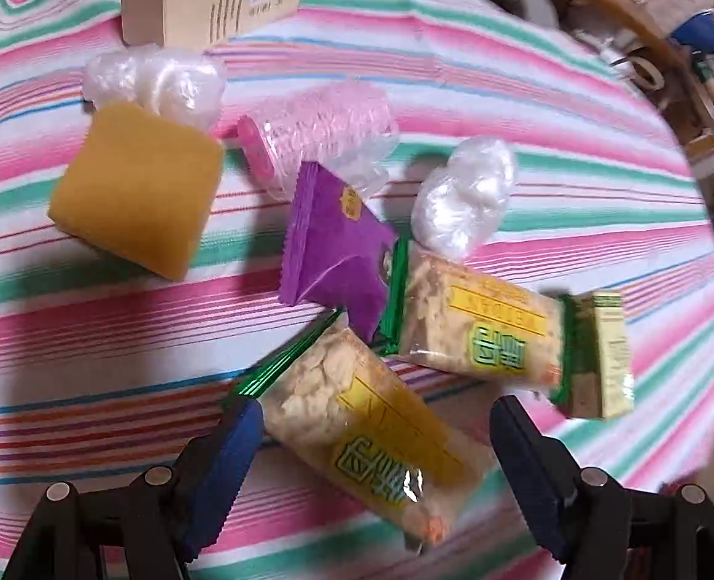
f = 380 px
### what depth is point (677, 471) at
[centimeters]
Approximately 20.6 centimeters.

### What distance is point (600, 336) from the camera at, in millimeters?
It's about 166 millimeters away.

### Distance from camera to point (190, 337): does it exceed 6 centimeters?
Yep

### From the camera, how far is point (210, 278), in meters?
It's 0.144 meters away.

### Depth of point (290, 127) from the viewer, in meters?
Looks like 0.137 meters.

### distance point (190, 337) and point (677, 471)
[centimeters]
It comes to 37.0 centimeters.

